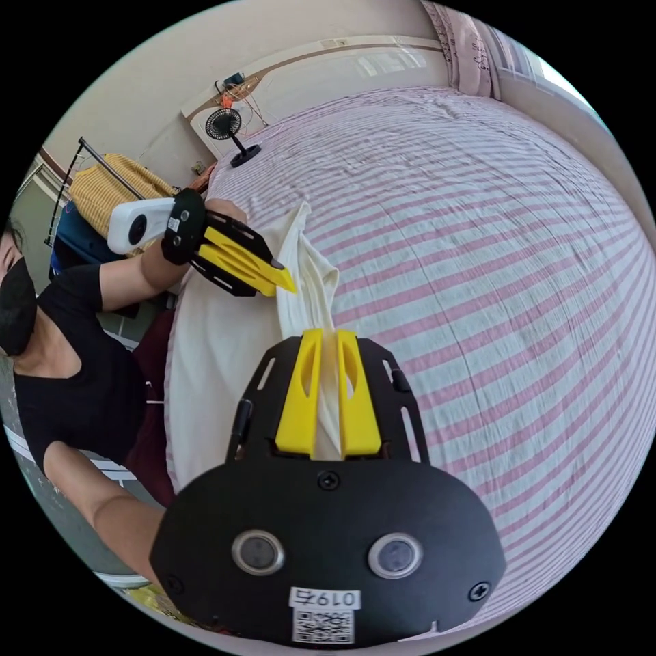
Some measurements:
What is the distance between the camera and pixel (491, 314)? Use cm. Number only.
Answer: 18.1
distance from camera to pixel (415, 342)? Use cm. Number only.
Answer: 20.5
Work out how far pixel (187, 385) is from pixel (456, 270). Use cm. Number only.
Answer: 47.1
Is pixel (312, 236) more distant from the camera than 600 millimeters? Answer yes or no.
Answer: no
